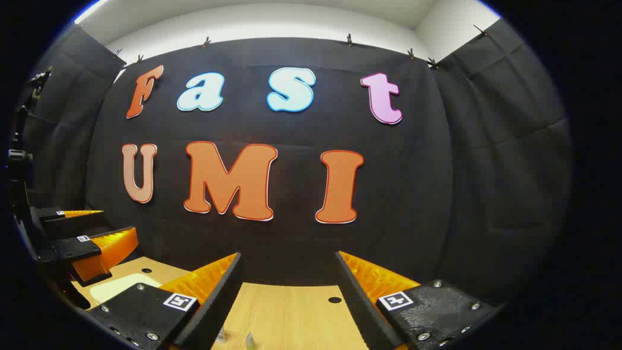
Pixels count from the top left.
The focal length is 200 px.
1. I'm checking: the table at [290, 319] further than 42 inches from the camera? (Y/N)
N
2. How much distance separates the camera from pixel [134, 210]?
roughly 22.2 inches
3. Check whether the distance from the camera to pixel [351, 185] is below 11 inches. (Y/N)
N
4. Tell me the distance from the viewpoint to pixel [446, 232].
roughly 28.0 inches
